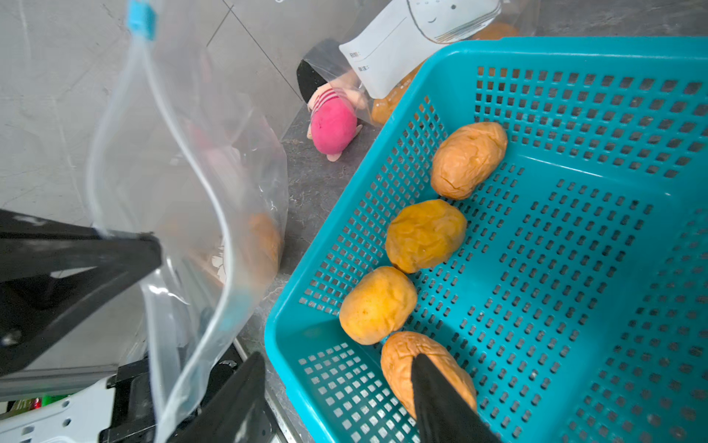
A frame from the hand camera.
**From where this photo was taken, how far away is the potatoes at 425,234? A rough figure will do. Write numbers in words.**
Two hundred forty-nine millimetres

**From where this photo was taken, how far away is the spot at pixel 137,394? A rough figure will do. Write numbers in words.**
Two hundred seventy-seven millimetres

**From where this photo was taken, how far away is the spot at pixel 87,371? A rough figure will do. Write numbers in words.**
Five hundred ten millimetres

**From where this photo was taken, how far away is the pink plush doll at 333,126? A rough figure will do. Write numbers in words.**
Three hundred eighty-one millimetres

